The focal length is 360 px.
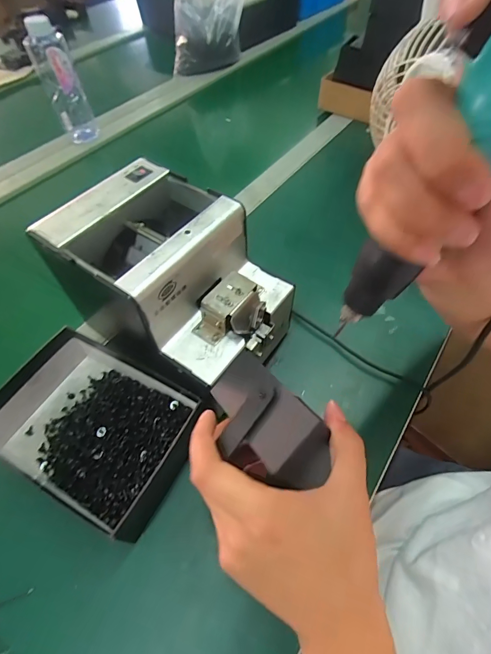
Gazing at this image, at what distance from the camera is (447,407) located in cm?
52.6

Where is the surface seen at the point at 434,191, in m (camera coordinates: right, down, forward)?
(0.073, -0.052, 0.135)

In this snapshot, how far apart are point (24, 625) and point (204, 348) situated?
0.746 ft

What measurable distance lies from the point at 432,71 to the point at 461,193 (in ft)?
1.224

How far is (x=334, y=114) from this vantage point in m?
0.666

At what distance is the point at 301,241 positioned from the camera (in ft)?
1.560

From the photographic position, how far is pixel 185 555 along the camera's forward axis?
28.2 cm

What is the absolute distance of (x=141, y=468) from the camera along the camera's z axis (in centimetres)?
30.3

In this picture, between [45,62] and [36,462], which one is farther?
[45,62]

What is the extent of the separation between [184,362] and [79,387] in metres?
0.143

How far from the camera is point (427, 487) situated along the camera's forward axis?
42.5 centimetres

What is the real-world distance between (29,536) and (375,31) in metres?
0.778

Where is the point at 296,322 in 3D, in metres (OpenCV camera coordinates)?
(0.057, -0.005, 0.395)

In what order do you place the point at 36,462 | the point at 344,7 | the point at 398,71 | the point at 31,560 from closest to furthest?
the point at 31,560, the point at 36,462, the point at 398,71, the point at 344,7

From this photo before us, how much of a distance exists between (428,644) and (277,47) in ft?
3.891

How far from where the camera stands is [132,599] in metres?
0.272

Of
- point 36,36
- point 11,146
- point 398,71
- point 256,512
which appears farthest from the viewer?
point 11,146

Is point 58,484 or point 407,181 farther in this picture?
point 58,484

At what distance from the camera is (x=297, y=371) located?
0.372m

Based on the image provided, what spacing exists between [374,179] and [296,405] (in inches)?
5.10

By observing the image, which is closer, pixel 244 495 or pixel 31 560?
pixel 244 495

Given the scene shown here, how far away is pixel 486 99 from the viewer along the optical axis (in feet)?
0.394

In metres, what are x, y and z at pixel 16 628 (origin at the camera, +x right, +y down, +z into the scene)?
(-0.158, 0.209, 0.266)
